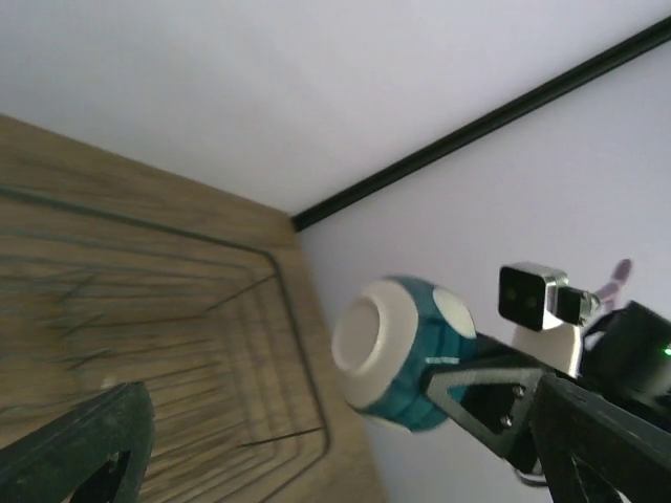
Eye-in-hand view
What depth does the camera see the spot at (407, 126) at? 71.2 centimeters
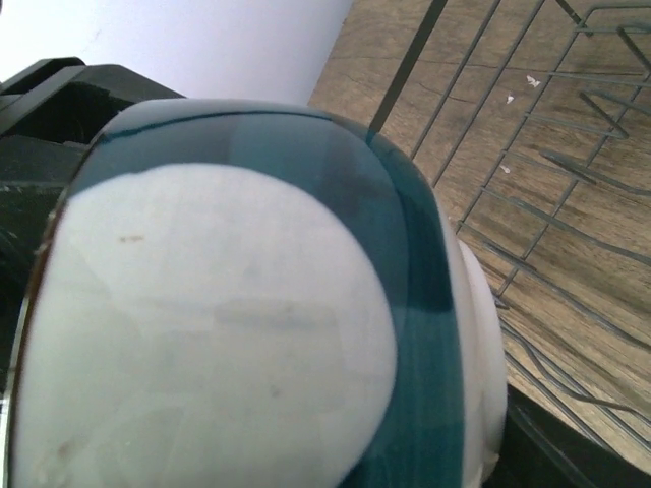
What depth does the camera see the spot at (527, 240) at? 27.6 centimeters
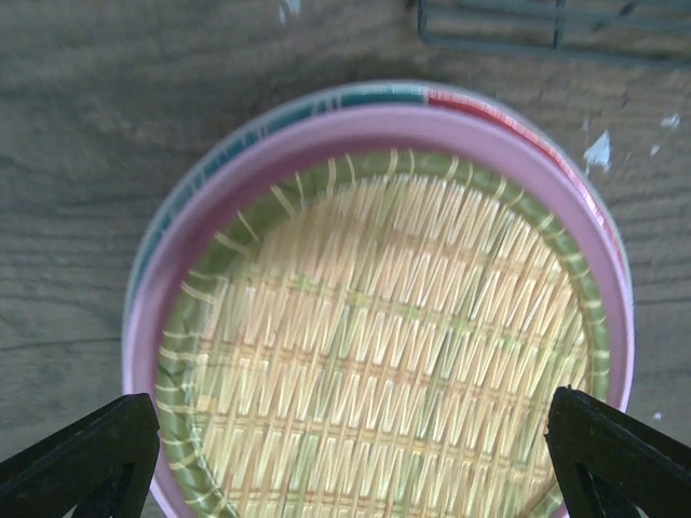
What depth does the camera see the spot at (640, 210) at? 21.4 centimeters
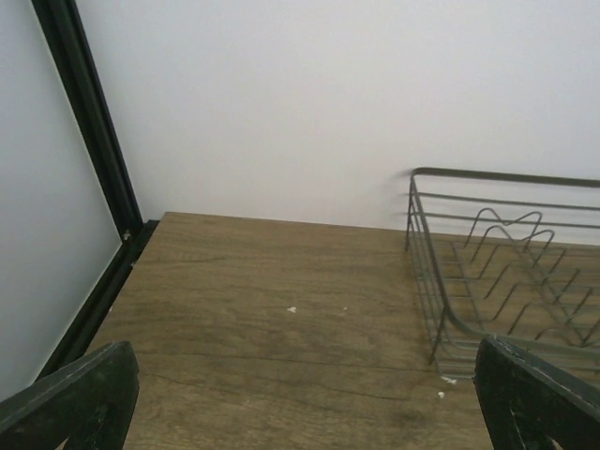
What depth does the camera see the spot at (329, 93) at? 42.8 centimeters
